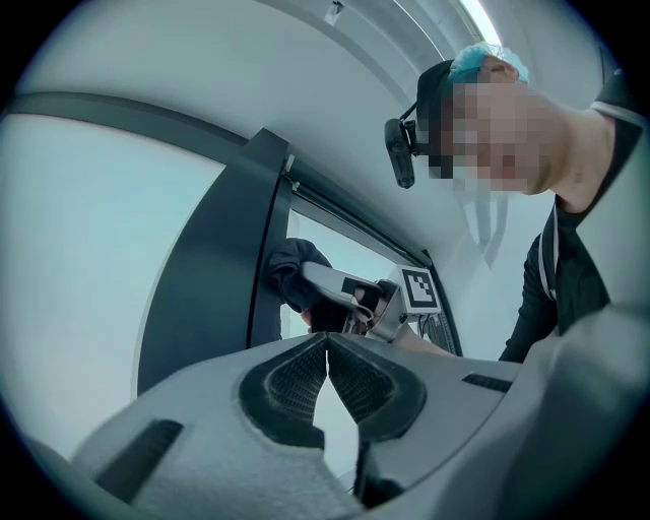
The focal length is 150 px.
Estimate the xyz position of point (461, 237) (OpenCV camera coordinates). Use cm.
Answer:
(71.3, -10.7, 63.2)

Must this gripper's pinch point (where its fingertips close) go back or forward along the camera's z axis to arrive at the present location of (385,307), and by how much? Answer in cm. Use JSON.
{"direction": "forward", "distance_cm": 6.3}

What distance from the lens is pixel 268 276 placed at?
17.2 centimetres

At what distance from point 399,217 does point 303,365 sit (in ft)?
1.964

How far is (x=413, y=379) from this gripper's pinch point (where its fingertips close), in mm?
68

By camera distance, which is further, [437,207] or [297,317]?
[437,207]

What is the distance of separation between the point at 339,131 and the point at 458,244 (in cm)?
76.6

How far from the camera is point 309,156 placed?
1.173 feet

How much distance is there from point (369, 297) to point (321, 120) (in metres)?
0.388

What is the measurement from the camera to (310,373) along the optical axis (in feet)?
0.269

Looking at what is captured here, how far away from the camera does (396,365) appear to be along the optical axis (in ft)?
0.199

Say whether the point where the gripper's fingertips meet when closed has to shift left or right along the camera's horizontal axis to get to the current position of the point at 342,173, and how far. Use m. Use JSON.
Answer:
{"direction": "right", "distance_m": 0.046}

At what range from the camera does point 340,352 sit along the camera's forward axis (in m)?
0.087

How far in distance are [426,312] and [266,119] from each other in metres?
0.481

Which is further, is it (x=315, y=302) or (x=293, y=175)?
(x=293, y=175)

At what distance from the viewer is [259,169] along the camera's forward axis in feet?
0.738

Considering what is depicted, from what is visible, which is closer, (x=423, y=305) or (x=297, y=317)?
(x=423, y=305)

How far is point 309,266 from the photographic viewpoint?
18.9 centimetres

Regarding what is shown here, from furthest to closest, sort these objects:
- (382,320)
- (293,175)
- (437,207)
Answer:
(437,207), (293,175), (382,320)

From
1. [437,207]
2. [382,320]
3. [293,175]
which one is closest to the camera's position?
[382,320]

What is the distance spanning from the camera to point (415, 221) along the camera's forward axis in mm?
565

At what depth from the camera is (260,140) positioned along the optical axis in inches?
10.19

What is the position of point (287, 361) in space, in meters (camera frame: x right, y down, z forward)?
(-0.018, 0.051, 0.067)

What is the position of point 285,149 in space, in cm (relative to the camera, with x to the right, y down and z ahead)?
(-8.5, -24.4, 29.9)

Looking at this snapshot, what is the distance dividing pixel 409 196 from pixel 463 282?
0.518 m

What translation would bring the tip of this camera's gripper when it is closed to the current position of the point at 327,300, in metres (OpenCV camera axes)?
(-0.003, 0.001, 0.084)

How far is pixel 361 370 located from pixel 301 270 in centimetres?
13.4
